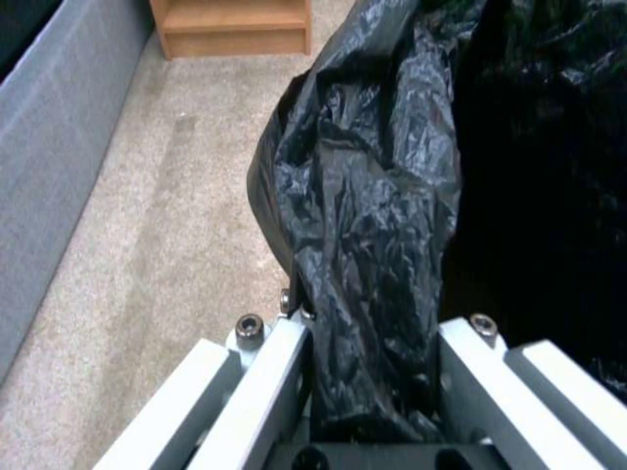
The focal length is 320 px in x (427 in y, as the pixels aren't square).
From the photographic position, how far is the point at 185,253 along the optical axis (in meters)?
0.559

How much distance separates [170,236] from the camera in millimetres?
579

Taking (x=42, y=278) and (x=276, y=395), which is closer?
(x=276, y=395)

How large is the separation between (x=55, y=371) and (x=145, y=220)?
22.6cm

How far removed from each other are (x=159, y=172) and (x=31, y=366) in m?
0.324

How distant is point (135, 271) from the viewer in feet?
1.776

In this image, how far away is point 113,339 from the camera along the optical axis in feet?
1.582

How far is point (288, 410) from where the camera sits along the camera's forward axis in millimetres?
85

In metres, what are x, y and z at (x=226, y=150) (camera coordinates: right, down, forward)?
(-0.190, -0.138, 0.693)

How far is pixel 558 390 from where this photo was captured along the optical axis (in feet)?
0.243

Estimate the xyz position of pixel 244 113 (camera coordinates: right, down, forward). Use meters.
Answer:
(-0.164, -0.215, 0.756)

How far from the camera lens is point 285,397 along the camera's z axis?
81 millimetres

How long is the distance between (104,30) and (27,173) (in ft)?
1.111

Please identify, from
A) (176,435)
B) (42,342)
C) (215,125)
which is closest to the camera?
(176,435)

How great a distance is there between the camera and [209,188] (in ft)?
2.092

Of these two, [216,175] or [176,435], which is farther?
[216,175]

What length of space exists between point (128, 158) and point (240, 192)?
0.264 m

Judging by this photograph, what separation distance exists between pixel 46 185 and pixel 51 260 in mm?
94

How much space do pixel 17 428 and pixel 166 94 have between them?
58.9 centimetres

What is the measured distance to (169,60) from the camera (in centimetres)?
87.4

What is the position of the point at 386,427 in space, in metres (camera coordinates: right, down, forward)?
(0.019, 0.038, 0.083)

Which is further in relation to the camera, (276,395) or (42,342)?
(42,342)

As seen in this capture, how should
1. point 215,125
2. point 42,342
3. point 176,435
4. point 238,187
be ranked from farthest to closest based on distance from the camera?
point 215,125, point 238,187, point 42,342, point 176,435
